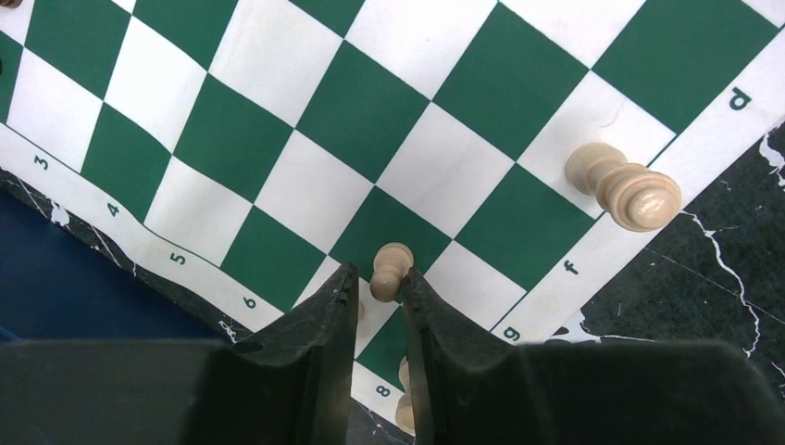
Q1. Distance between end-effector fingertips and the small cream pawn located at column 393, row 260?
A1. about 0.8 centimeters

